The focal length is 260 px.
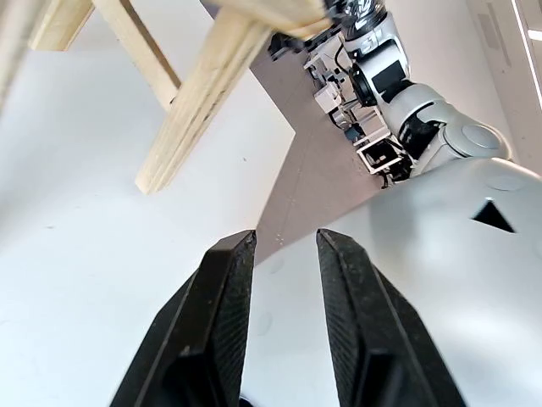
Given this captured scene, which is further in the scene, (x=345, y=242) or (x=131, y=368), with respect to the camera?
(x=345, y=242)

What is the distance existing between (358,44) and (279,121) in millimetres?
371

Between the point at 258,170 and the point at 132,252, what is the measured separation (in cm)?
30.6

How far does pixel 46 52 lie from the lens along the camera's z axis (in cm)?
28.2

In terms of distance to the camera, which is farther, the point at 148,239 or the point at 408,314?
the point at 148,239

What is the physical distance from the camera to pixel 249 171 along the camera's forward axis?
1.629 feet

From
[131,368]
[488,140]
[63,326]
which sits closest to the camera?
[131,368]

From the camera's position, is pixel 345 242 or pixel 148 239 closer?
pixel 345 242

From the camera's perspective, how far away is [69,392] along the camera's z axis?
7.76 inches

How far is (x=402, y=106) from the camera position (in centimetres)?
34.9

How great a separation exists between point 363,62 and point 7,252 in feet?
1.420

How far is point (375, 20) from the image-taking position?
12.33 inches

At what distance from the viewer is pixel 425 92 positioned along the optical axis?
1.123 ft

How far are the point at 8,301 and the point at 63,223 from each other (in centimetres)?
7.5

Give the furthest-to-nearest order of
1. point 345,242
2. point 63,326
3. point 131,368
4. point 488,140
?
point 488,140
point 63,326
point 345,242
point 131,368

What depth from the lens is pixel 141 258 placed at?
0.280 m

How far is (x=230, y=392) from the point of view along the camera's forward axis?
0.066 meters

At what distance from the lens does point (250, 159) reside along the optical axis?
51.4 centimetres

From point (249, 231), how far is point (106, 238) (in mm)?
238

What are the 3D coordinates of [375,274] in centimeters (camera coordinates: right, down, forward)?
(2.5, 1.4, 6.7)

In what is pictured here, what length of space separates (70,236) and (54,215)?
0.023 metres

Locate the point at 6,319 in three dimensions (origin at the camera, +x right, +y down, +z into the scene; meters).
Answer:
(-0.204, 0.074, 0.188)

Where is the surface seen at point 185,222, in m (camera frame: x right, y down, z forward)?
(-0.124, 0.004, 0.343)
